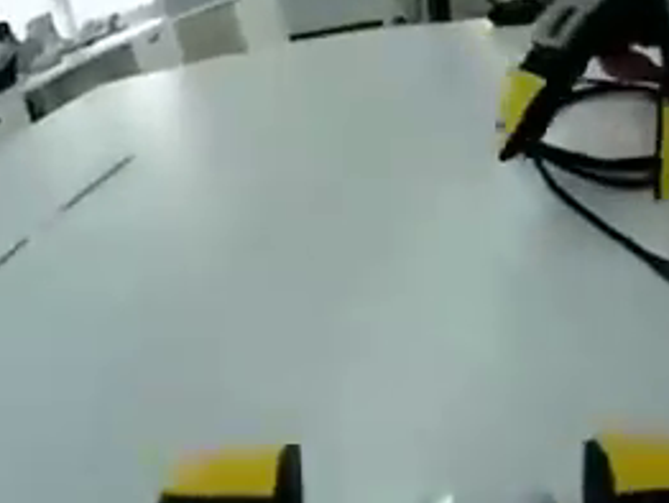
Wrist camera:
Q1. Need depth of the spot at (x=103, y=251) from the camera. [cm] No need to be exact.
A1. roughly 39 cm

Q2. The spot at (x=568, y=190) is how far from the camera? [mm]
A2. roughly 288 mm

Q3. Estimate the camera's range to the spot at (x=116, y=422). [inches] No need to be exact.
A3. roughly 9 in

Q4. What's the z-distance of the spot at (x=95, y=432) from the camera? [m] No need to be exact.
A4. roughly 0.23 m

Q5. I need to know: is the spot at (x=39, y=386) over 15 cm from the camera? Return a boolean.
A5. true

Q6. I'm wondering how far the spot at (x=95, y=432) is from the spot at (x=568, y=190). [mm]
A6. roughly 284 mm

